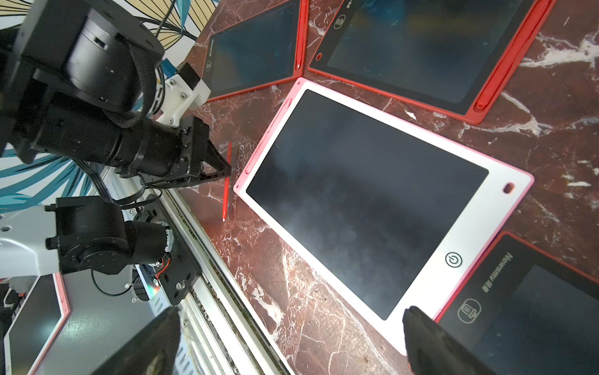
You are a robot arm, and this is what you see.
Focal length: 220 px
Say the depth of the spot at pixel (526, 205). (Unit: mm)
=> 204
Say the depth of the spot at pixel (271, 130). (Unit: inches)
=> 13.3
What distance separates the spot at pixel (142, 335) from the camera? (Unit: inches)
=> 2.9
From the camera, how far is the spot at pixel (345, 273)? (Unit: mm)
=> 251
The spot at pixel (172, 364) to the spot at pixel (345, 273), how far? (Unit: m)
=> 0.193
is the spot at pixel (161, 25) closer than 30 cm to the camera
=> no
